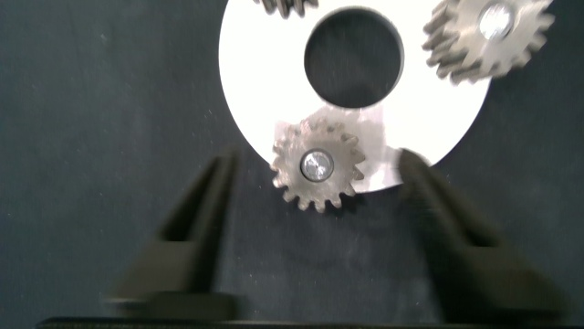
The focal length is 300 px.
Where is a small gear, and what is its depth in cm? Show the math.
Position in the image: (319, 156)
Opposite edges: (276, 159), (360, 170)
Apparent size = √((360 − 276)² + (170 − 159)²) = 85 px
True size ≈ 3.5 cm
Distance from the camera = focal length × true size ÷ apparent size = 300 × 3.5 ÷ 85 = 12.4 cm
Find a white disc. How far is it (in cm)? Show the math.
Position in the image: (421, 119)
Opposite edges: (225, 96), (484, 96)
Apparent size = 484 − 225 = 259 px
True size ≈ 13.1 cm
Distance from the camera = focal length × true size ÷ apparent size = 300 × 13.1 ÷ 259 = 15.2 cm
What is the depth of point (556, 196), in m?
0.162
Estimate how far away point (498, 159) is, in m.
0.161
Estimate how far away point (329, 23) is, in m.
0.151
